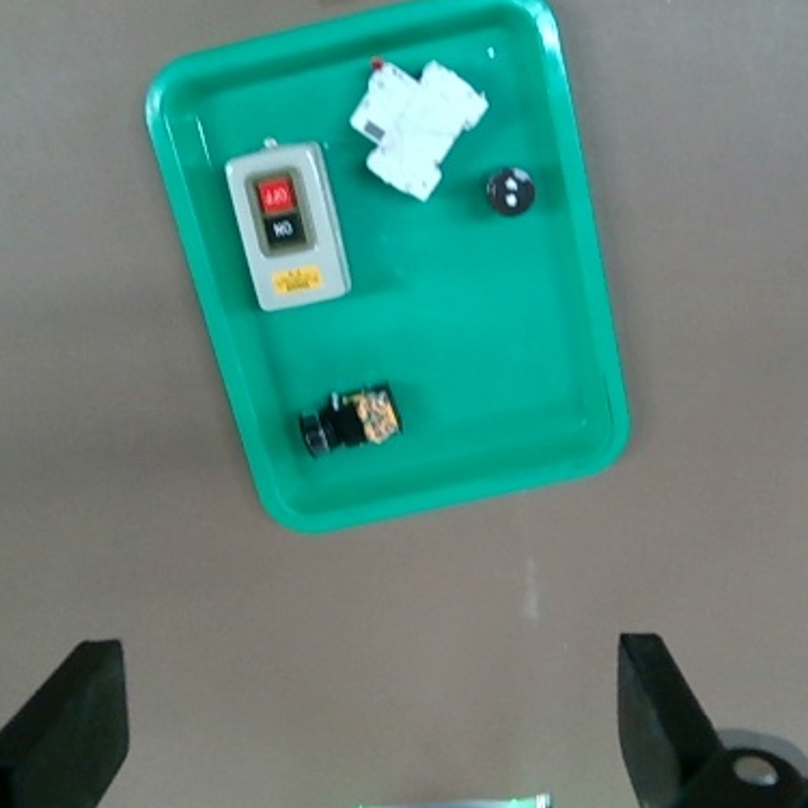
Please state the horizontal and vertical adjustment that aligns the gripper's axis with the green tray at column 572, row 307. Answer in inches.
You'd move 4.3 inches right and 1.8 inches up.

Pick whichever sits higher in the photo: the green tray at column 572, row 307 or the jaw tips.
The green tray at column 572, row 307 is higher in the photo.

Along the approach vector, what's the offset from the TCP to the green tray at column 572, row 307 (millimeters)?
419 millimeters along the approach axis.

